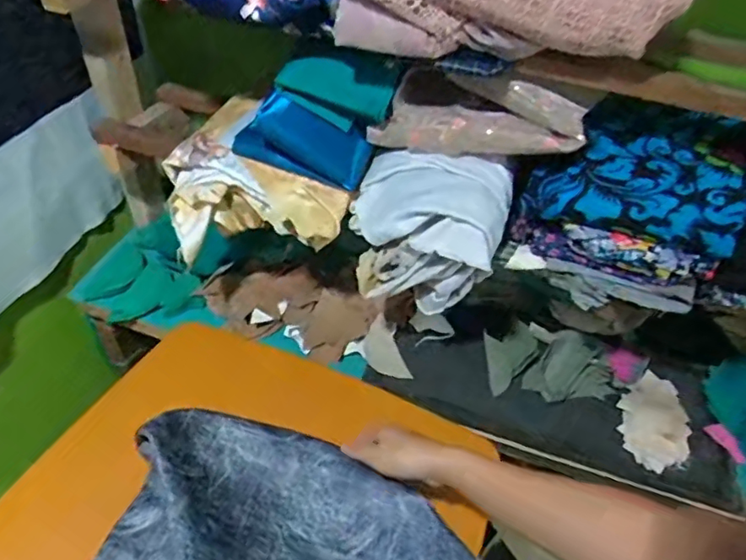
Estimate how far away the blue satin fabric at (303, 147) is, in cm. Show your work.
Edge pixels: (244, 127), (368, 169)
Actual size: about 15.6 cm
Size in pixels = sqrt((368 - 244)^2 + (169 - 127)^2) = 131 px
Focal length: about 590 px
Distance from the camera = focal length * actual size / size in pixels = 590 * 15.6 / 131 = 70.3 cm
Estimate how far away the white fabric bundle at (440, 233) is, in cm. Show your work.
Edge pixels: (430, 154), (430, 315)
Actual size: about 19.8 cm
Size in pixels = 315 - 154 = 161 px
Distance from the camera = focal length * actual size / size in pixels = 590 * 19.8 / 161 = 72.6 cm
